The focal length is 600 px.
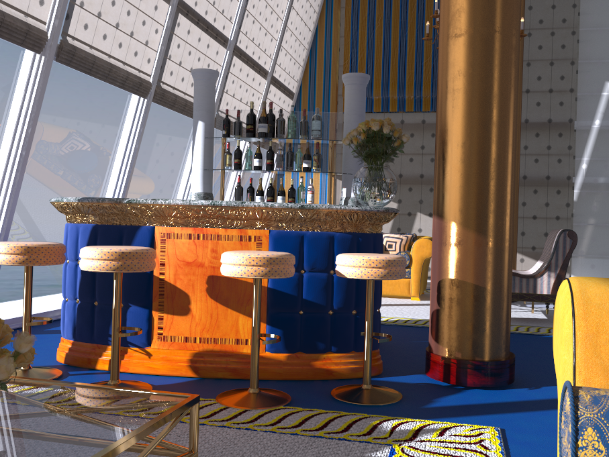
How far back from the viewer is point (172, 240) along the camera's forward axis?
3.64m

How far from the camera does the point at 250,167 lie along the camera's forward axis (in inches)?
190

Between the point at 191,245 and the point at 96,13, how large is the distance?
2553mm

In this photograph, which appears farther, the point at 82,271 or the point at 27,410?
the point at 82,271

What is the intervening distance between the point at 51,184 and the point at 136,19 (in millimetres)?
21770

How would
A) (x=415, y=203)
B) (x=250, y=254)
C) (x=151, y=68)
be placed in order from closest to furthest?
(x=250, y=254) → (x=151, y=68) → (x=415, y=203)

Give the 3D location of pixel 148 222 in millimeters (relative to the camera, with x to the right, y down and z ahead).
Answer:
(-947, -37, 3666)

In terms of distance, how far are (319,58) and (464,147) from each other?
718cm

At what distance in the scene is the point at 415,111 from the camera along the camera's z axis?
9.77 metres

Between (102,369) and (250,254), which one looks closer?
(250,254)

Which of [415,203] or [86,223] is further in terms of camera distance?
[415,203]

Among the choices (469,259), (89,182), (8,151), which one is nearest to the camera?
(469,259)

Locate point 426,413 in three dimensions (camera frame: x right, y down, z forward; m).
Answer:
(0.62, 0.94, 3.02)

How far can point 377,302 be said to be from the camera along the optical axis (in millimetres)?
3750

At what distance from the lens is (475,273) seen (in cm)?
349

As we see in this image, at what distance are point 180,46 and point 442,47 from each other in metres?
3.55

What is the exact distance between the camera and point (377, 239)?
3.74m

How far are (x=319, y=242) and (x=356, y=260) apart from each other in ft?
1.73

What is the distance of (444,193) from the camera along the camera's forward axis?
3603mm

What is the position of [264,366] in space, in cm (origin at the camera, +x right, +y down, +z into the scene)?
(-24, 82, 358)

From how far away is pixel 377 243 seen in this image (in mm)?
3743

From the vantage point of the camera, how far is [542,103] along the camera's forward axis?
932 centimetres

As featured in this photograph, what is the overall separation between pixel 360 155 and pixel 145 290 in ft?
5.13
